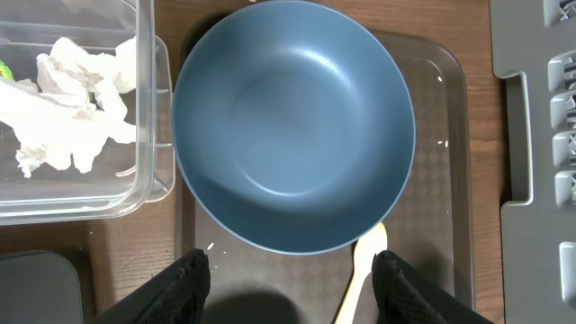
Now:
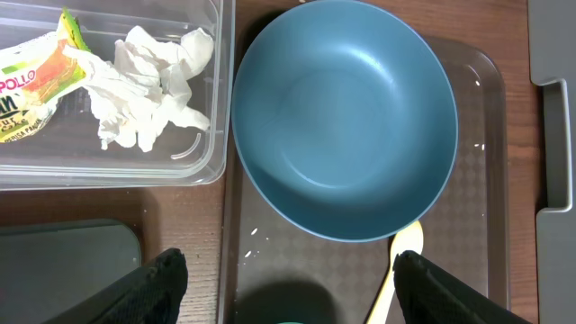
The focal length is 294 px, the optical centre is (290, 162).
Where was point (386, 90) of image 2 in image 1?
[344, 91]
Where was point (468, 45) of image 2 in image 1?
[428, 40]
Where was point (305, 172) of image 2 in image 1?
[262, 181]
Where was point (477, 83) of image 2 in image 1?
[439, 78]
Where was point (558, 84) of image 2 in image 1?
[518, 76]
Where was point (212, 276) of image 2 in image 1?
hidden
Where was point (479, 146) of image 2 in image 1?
[442, 143]
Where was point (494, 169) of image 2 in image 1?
[458, 166]
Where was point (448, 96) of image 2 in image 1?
[404, 97]
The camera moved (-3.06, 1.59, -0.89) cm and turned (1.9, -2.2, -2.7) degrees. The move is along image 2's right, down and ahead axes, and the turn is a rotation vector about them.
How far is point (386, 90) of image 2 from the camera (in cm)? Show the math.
Same point in image 1: (344, 91)
Lens distortion: small
Corrected for the turn = (344, 91) rotated by (-1.9, 2.2, 2.7) degrees = (358, 104)
Disparity in x = 358 − 386 = -28 px
Pixels from centre = 358 − 290 = 68 px
Depth = (focal length × move right − pixels from centre × move ahead) ÷ disparity = (294 × (-3.06) − 68 × (-0.89)) ÷ (-28) = (-899.64 − (-60.52)) ÷ (-28) = -839.12 ÷ (-28) = 30.0 cm
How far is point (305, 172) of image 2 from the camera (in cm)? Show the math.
Same point in image 1: (262, 181)
Lens distortion: small
Corrected for the turn = (262, 181) rotated by (-1.9, 2.2, 2.7) degrees = (272, 190)
Disparity in x = 272 − 305 = -33 px
Pixels from centre = 272 − 290 = -18 px
Depth = (focal length × move right − pixels from centre × move ahead) ÷ disparity = (294 × (-3.06) − (-18) × (-0.89)) ÷ (-33) = (-899.64 − 16.02) ÷ (-33) = -915.66 ÷ (-33) = 27.7 cm
